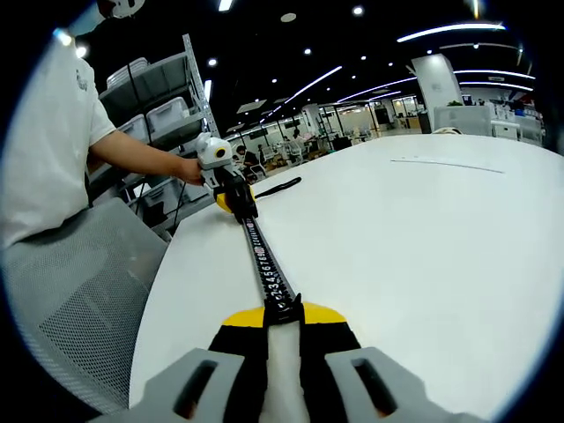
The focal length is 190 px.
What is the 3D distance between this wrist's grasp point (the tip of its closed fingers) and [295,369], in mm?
51

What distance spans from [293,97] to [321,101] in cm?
88.0

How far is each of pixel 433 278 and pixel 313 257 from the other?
0.11 metres

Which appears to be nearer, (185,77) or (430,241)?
(430,241)

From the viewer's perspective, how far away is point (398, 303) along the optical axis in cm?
9.8

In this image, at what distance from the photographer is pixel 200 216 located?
0.55 metres

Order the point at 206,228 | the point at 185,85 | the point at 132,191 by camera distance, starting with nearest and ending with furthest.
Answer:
the point at 206,228
the point at 185,85
the point at 132,191

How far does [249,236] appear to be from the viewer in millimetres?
251

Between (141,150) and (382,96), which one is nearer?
(141,150)

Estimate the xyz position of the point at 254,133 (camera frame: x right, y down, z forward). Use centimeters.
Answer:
(-97.4, -267.3, 540.2)

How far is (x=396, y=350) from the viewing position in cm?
7.0

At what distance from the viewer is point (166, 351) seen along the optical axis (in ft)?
0.35

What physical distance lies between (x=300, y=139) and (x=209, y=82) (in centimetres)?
327.7

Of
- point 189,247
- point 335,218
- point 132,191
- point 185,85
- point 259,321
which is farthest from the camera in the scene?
point 132,191

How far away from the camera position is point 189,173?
16.26 inches

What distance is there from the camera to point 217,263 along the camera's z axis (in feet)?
0.76

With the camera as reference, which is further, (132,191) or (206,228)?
(132,191)

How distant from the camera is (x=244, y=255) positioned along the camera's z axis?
0.23 meters

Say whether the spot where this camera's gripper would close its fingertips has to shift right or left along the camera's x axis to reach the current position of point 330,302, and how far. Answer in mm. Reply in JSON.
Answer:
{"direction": "right", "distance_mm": 29}

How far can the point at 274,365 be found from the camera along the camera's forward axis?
88 mm

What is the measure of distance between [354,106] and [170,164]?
6128 mm

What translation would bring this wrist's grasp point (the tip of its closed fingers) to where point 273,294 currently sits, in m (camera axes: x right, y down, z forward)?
(-0.013, -0.005, 0.004)

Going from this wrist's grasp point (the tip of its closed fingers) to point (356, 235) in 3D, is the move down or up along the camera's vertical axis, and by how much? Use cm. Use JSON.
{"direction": "up", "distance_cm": 4.3}

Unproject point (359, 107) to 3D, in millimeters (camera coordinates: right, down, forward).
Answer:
(2363, -3490, 4813)

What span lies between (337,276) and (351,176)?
29.7cm

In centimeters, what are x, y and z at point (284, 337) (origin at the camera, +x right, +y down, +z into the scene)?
(-0.1, 8.0, 10.7)

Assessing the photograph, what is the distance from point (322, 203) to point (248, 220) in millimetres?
127
